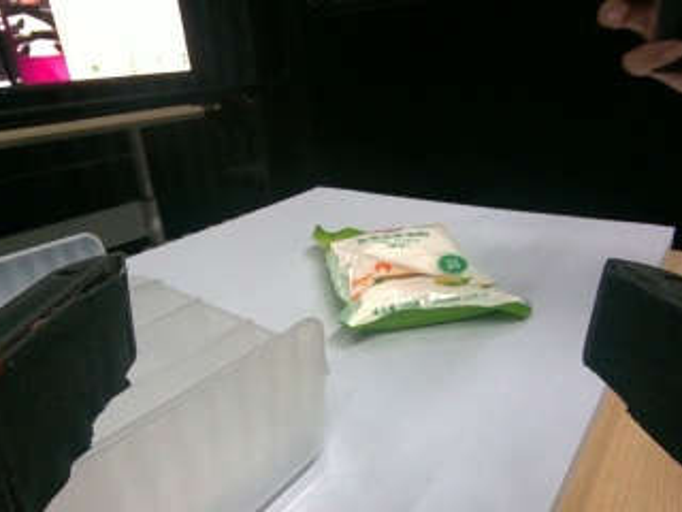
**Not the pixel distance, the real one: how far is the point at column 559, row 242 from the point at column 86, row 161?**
about 1.782 metres

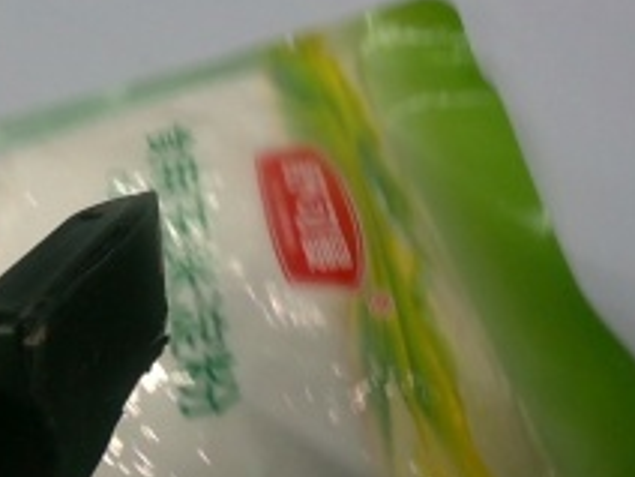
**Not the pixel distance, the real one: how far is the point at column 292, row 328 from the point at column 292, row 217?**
about 0.026 metres

